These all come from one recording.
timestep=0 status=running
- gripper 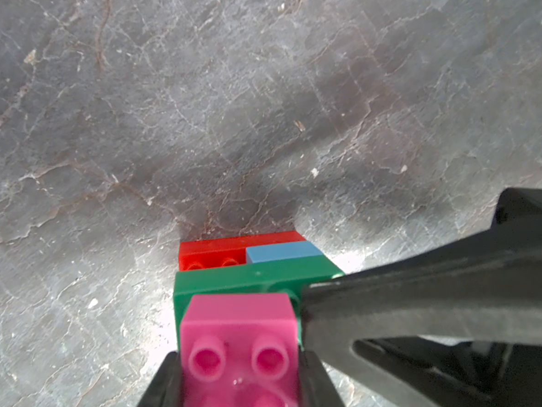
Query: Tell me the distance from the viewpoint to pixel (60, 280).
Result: Around 14.3 cm.
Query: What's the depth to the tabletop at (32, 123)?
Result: Around 12.9 cm.
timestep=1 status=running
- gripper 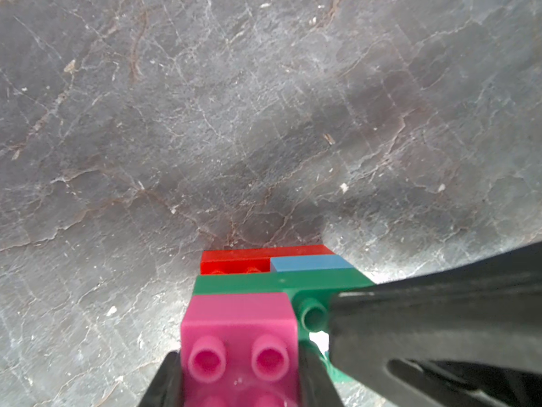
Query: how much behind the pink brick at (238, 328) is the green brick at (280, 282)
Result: Around 3.0 cm.
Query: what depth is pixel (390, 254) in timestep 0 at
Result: Around 18.8 cm.
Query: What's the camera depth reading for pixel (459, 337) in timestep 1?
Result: Around 8.1 cm.
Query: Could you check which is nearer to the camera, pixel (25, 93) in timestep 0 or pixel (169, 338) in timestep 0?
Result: Pixel (25, 93) in timestep 0.
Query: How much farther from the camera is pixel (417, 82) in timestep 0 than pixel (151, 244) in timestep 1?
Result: 2.7 cm.
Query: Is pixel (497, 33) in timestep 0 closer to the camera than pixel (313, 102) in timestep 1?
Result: No.
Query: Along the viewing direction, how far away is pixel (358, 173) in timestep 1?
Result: Around 16.4 cm.
